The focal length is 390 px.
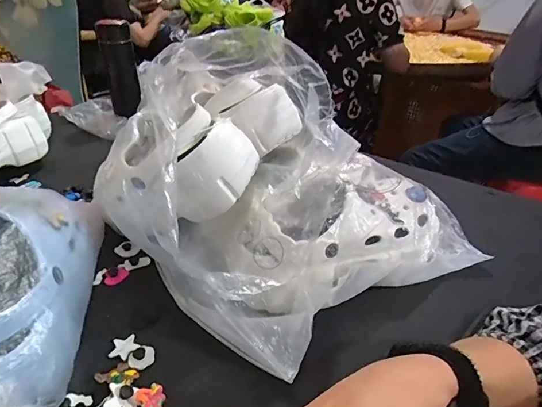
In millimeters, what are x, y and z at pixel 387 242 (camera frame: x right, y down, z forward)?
(126, 42, 421)

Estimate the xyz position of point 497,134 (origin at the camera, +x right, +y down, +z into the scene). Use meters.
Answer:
(0.730, -0.223, 1.257)

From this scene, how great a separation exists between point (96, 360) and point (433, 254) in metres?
0.367

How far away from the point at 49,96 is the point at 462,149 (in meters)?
1.398

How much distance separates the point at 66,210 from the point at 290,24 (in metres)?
1.271

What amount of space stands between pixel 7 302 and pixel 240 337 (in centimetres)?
18.4

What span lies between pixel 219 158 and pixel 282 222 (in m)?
0.085

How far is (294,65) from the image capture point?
428 mm

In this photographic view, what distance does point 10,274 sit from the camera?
298mm

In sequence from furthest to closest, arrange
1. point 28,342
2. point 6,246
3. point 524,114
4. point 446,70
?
point 446,70 > point 524,114 > point 6,246 > point 28,342

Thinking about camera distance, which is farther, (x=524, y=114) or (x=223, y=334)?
(x=524, y=114)

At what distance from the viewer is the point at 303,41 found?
143.1cm

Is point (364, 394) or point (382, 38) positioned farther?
point (382, 38)

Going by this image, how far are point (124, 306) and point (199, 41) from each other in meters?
0.280

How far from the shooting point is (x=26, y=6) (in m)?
1.179

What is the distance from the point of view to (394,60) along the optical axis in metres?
1.503

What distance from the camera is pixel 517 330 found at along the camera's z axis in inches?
10.63

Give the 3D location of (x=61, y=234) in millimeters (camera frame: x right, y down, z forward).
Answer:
(-201, 29, 374)

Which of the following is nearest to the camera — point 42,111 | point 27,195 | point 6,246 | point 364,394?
point 364,394

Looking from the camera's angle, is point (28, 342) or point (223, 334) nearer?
point (28, 342)

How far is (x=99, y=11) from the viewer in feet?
6.742

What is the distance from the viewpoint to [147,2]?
2.299 metres

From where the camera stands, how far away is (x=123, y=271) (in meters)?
0.457
